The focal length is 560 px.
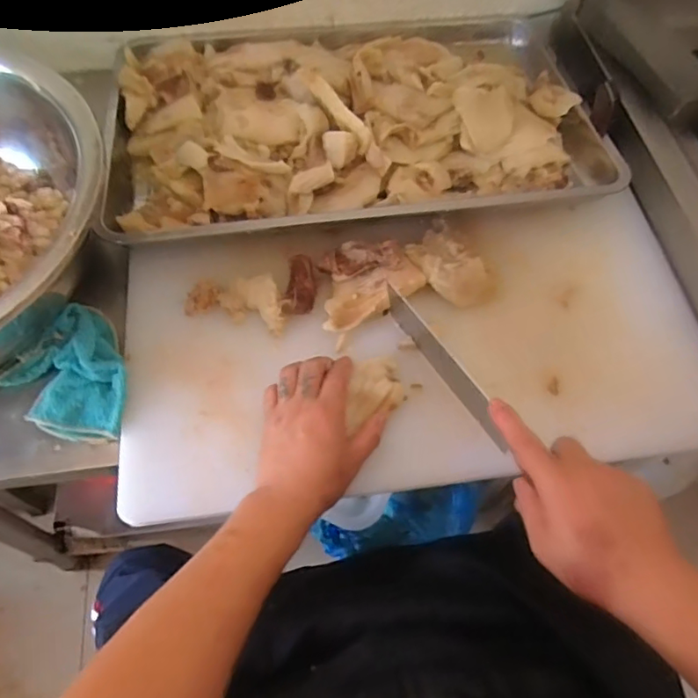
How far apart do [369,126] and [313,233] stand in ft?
0.485

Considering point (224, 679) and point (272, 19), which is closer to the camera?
point (224, 679)

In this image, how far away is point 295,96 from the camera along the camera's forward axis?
2.341ft

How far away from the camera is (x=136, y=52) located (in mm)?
776

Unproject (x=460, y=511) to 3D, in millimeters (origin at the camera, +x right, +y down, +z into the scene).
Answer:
(203, 296, 1020)

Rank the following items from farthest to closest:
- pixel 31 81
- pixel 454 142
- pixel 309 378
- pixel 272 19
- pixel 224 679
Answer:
pixel 272 19
pixel 454 142
pixel 31 81
pixel 309 378
pixel 224 679

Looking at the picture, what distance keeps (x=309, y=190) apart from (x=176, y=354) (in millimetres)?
232

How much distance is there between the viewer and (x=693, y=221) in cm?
60.5

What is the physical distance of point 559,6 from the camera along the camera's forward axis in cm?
83.0

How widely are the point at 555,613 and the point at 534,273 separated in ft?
1.133

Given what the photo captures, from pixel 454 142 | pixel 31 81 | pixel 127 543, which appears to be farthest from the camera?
pixel 127 543

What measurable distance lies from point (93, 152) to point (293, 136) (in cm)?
22.6

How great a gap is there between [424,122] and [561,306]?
27.0 cm

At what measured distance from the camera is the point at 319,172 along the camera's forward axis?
61.6 centimetres

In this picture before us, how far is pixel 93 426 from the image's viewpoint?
0.538 meters

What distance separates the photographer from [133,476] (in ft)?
1.666

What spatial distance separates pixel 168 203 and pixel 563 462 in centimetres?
49.2

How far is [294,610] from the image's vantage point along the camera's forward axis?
52.2cm

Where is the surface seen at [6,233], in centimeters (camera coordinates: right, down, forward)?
(-35.7, -12.1, 58.2)

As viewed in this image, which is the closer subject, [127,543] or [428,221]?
[428,221]

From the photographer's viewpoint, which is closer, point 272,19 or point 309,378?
point 309,378

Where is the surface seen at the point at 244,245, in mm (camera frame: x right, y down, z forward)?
(-119, -118, 638)

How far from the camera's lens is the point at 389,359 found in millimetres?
569
